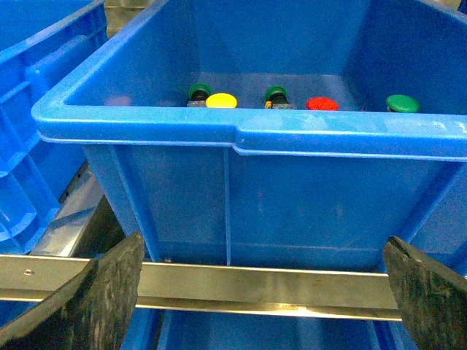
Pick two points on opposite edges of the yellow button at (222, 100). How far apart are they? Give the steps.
True size ≈ 4.5 cm
Edges: (206, 100), (236, 100)
Size in pixels = 236 - 206 = 30 px
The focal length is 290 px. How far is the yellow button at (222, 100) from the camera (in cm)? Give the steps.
Distance = focal length × true size / size in pixels = 290 × 4.5 / 30 = 43.5 cm
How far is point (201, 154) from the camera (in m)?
0.165
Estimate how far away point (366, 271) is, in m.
0.252
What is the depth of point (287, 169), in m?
0.170
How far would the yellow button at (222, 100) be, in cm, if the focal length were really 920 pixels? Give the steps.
Distance = focal length × true size / size in pixels = 920 × 4.5 / 30 = 138.0 cm
